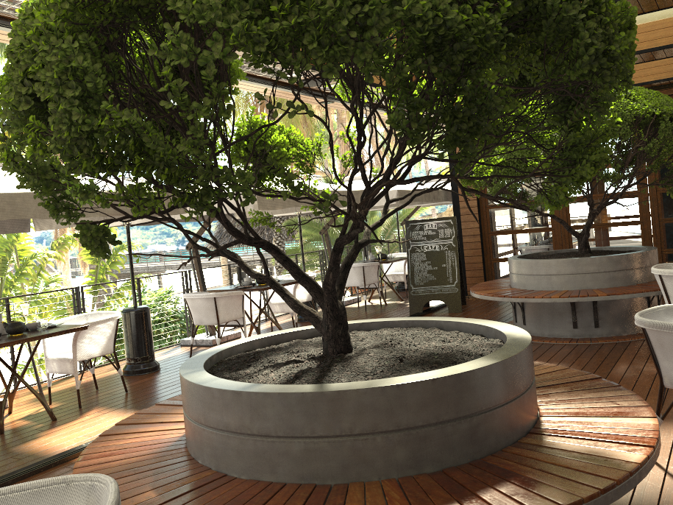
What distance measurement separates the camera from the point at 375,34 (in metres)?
1.61

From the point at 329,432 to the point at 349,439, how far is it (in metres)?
0.07

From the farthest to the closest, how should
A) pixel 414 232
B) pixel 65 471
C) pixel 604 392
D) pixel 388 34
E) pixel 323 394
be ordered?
pixel 414 232, pixel 65 471, pixel 388 34, pixel 604 392, pixel 323 394

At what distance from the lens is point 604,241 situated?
393 inches

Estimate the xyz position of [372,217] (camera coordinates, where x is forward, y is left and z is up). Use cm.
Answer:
(1778, -98, 96)

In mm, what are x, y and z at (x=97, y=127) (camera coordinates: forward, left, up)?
(1815, 666, 347)

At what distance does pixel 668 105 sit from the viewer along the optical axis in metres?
6.30

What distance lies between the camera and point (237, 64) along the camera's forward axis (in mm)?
3693

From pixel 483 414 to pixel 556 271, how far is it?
4777mm

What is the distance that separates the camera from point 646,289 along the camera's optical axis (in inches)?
247

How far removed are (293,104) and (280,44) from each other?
0.15 meters

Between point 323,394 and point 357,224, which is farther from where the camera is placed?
point 357,224

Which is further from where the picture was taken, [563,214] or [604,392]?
[563,214]

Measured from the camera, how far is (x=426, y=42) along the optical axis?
5.29ft

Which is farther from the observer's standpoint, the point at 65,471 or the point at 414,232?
the point at 414,232

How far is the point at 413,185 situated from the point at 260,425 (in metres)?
8.72

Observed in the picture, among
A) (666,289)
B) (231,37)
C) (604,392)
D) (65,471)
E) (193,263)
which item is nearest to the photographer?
(231,37)

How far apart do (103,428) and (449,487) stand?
3.79m

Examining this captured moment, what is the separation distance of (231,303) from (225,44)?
243 inches

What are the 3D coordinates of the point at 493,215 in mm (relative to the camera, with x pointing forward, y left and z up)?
(10874, -2624, 623)

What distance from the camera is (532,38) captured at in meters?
2.21

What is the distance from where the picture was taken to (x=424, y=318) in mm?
3725

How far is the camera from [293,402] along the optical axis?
2332 millimetres
